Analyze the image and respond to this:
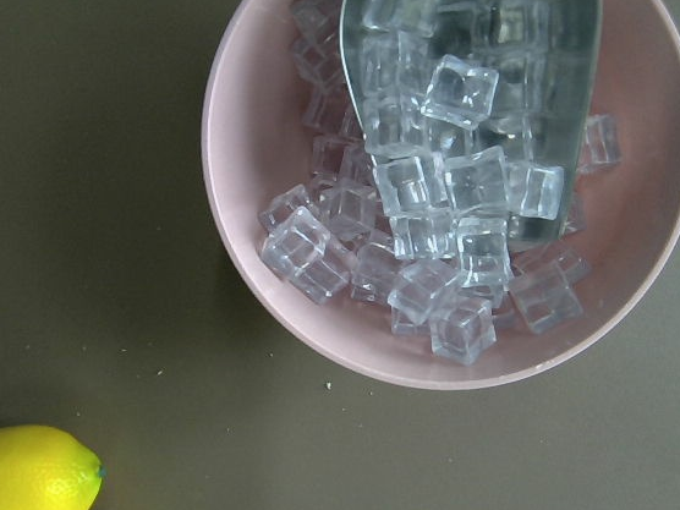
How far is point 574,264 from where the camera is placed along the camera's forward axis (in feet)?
0.88

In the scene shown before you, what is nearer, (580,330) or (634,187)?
(580,330)

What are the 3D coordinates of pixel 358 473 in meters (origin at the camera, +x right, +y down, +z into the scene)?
(0.011, 0.131, 0.336)

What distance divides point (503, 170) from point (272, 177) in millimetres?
116

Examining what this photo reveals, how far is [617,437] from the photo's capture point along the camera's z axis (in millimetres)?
338

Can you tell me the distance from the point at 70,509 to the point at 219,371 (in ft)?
0.34

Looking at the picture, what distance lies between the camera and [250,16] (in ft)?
0.76

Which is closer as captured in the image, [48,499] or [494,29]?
[494,29]

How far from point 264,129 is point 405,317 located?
11.5 centimetres

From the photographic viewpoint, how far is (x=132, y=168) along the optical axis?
32.6cm

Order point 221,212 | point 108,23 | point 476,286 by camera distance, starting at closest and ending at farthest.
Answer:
point 221,212, point 476,286, point 108,23

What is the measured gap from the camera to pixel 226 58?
228mm

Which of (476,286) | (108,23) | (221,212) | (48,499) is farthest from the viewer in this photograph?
(108,23)

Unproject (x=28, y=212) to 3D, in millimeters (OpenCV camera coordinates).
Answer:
(-180, -25, 326)

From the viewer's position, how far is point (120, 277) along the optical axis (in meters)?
0.33

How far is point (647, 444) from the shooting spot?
0.34 m

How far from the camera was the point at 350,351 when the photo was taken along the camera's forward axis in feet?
0.80

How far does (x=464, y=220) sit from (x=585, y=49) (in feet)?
0.27

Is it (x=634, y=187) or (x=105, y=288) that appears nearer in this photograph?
(x=634, y=187)

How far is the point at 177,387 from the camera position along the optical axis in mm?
332

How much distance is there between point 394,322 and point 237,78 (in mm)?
134

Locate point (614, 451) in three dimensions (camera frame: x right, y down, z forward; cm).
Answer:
(16.5, 11.8, 33.8)

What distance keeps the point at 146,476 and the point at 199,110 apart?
0.22 meters
